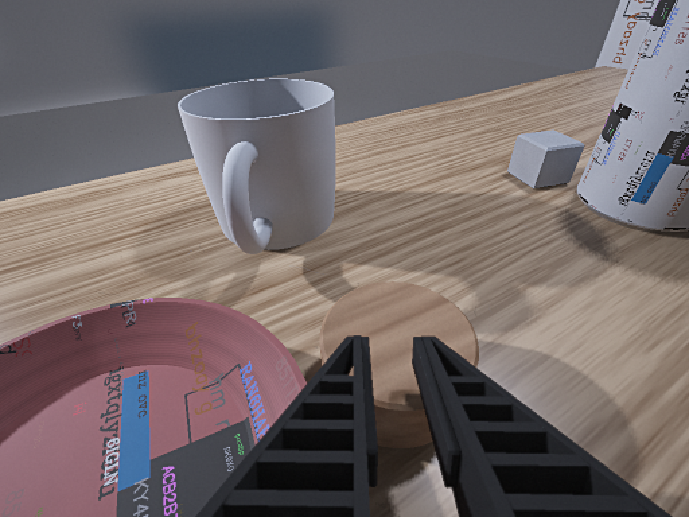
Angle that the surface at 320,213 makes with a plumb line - 5 deg
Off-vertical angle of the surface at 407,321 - 90 deg
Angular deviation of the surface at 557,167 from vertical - 0 deg
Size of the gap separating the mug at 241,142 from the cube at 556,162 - 0.13 m
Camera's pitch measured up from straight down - 51 deg
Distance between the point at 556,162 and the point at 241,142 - 0.20 m
